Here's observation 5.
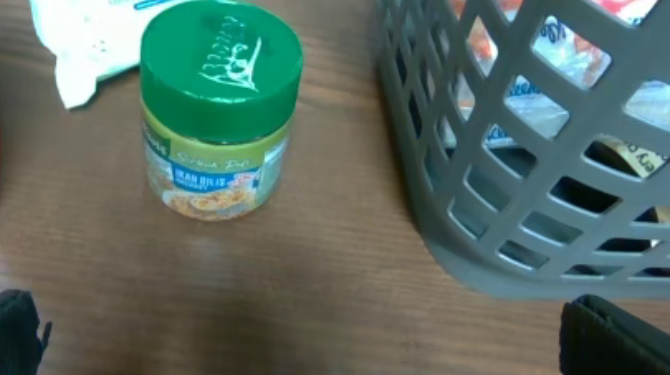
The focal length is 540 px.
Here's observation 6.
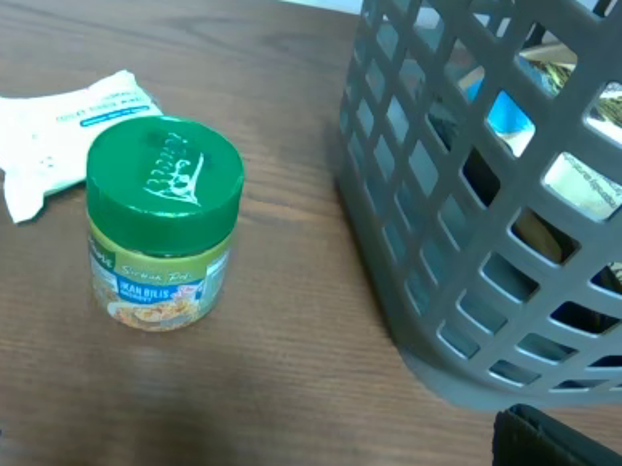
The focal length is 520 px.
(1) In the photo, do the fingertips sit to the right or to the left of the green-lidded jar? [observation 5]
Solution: Right
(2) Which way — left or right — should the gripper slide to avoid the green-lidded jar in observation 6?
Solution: Right
